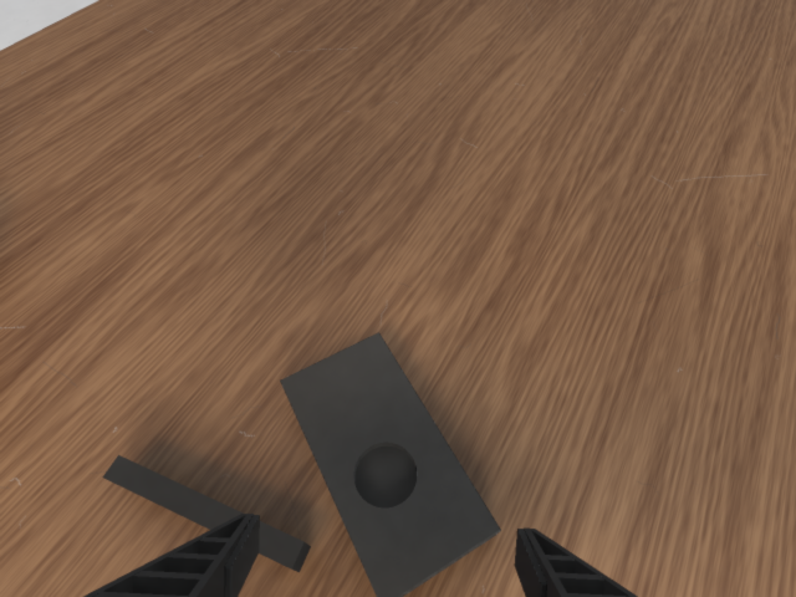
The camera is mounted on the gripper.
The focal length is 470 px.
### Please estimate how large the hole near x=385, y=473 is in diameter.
25mm

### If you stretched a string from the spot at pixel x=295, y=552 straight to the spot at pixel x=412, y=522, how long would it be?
43mm

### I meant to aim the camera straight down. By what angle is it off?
34°

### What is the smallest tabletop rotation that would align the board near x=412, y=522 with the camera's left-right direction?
61°

